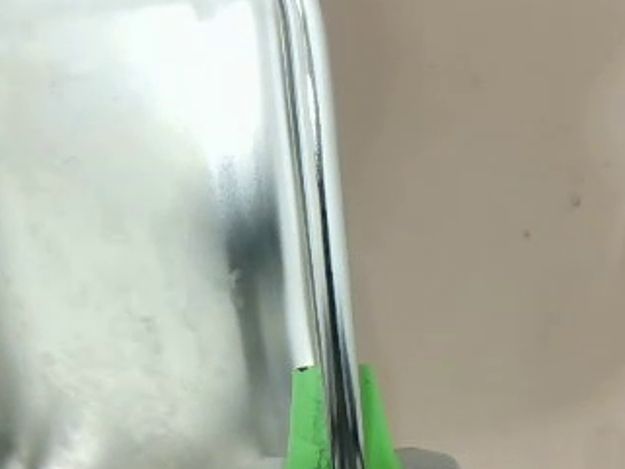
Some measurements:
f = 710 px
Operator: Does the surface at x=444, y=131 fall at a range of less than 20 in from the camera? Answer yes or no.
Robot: Yes.
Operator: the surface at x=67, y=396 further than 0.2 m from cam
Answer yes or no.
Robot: Yes.
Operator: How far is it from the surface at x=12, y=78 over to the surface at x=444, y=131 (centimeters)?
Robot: Approx. 17.6 cm.
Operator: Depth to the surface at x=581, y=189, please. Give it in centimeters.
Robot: Approx. 28.8 cm.
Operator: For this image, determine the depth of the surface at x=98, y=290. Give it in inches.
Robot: Approx. 11.9 in.
